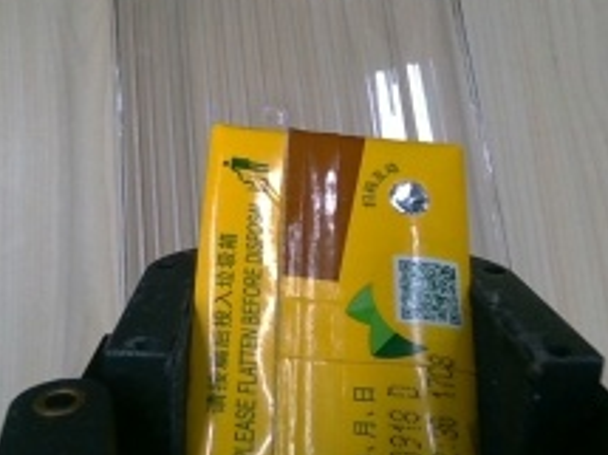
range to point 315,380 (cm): 7.1
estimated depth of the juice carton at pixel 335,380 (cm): 7.1
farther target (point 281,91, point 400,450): point 281,91
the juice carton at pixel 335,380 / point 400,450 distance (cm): 1.1
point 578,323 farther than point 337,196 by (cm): 26.3
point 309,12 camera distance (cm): 36.9
